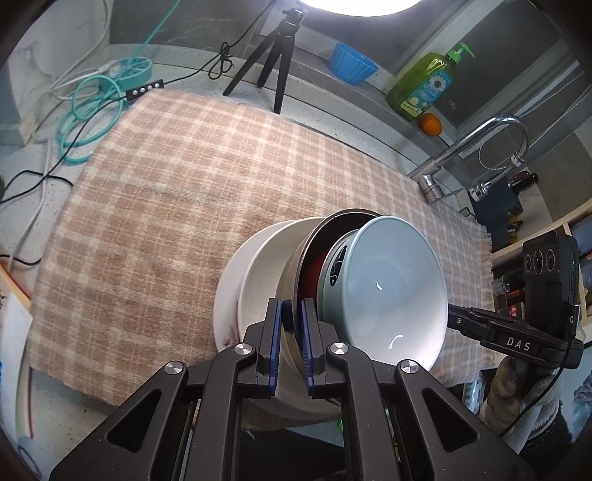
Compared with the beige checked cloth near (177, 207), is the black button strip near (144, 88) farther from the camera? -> Yes
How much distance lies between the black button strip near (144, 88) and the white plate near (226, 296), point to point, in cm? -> 36.0 cm
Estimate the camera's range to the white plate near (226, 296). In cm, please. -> 18.0 cm
